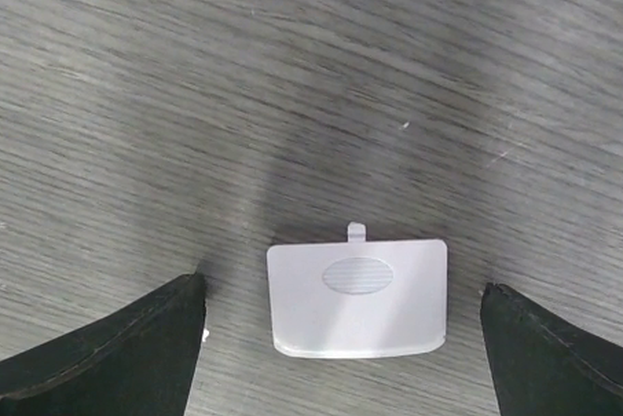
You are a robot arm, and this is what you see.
The small white square cover located at (356,298) — how wide is it in reality? (in centimeters)
=> 4.9
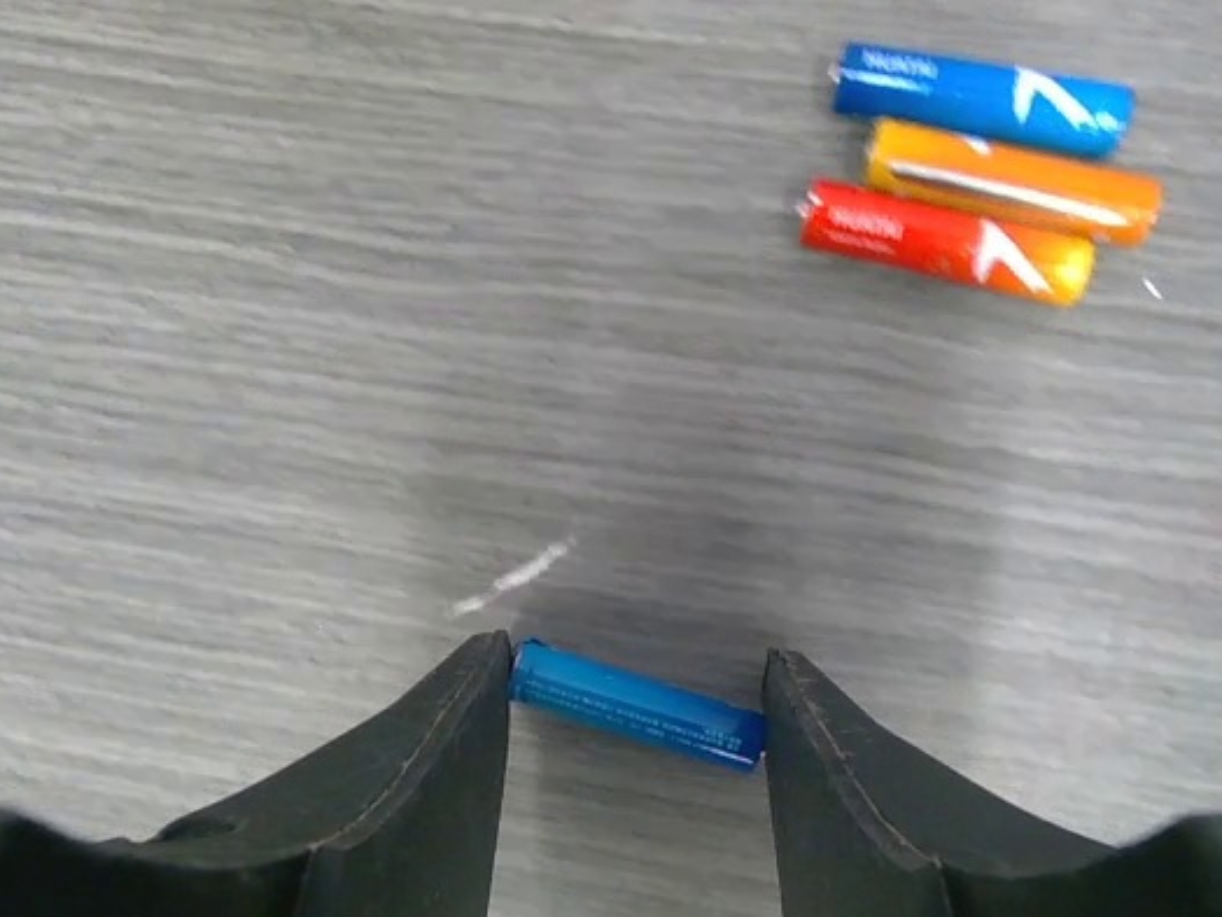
The orange battery located at (947,169) — how wide is it in reality? (in centimeters)
=> 1.0
